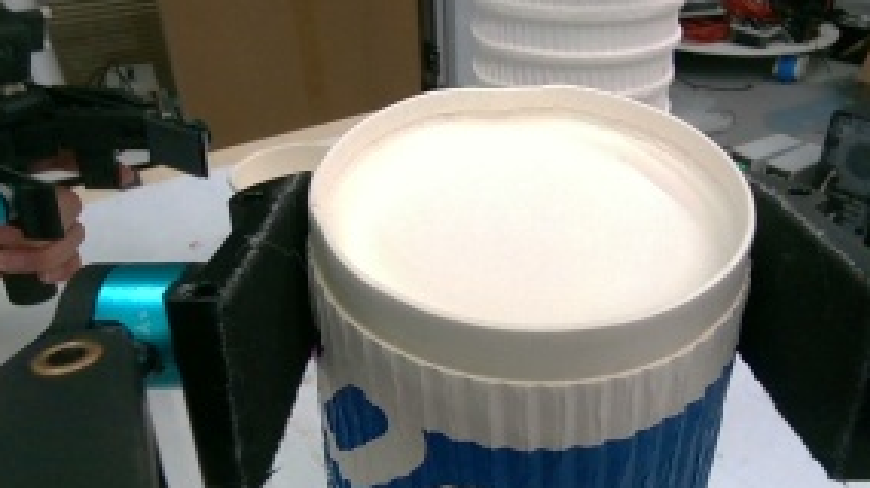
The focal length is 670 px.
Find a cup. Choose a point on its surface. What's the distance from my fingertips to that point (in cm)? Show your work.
Where the fingertips would meet: at (519, 293), depth ≈ 11.2 cm
Cup: at (532, 215), depth ≈ 9.2 cm
Forward = object depth − fingertip depth = 9.2 − 11.2 = -2.0 cm
Right of the fingertips ≈ 0.0 cm
Down from the fingertips ≈ -1.2 cm
Total distance = √(forward² + right² + down²) = √((-2.0)² + 0.0² + (-1.2)²) = 2.3 cm
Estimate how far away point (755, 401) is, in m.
0.356
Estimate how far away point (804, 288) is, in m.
0.084
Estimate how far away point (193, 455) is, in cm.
33.3
